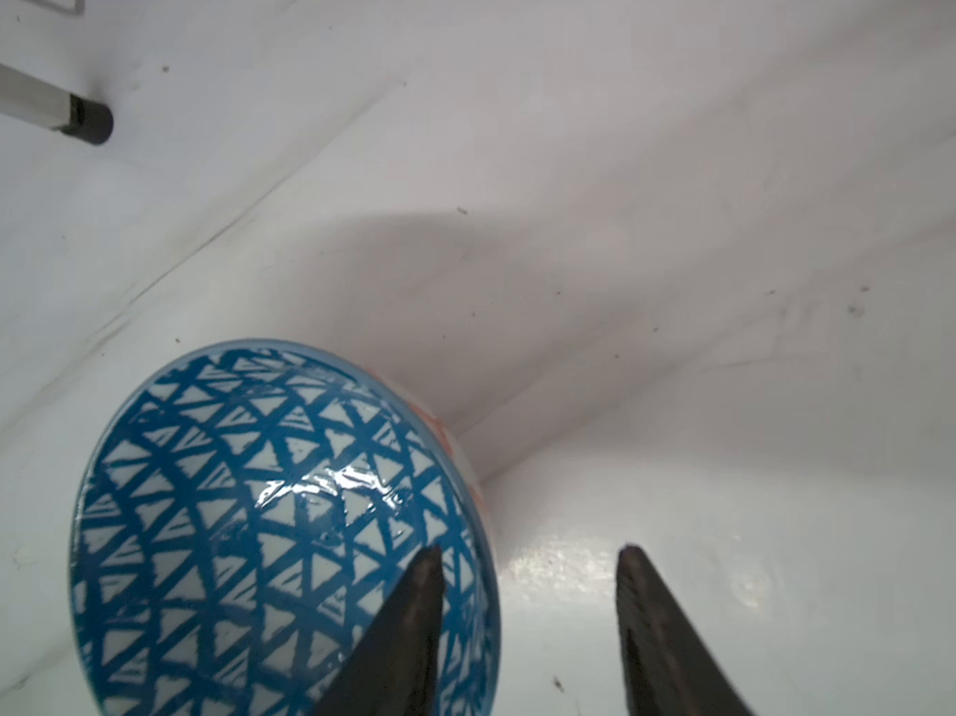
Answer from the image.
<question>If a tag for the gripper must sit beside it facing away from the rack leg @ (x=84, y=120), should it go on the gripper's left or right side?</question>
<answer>right</answer>
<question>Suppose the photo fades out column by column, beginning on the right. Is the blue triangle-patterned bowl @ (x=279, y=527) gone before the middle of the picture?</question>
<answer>no</answer>
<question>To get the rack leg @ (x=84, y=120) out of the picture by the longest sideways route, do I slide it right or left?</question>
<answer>right</answer>
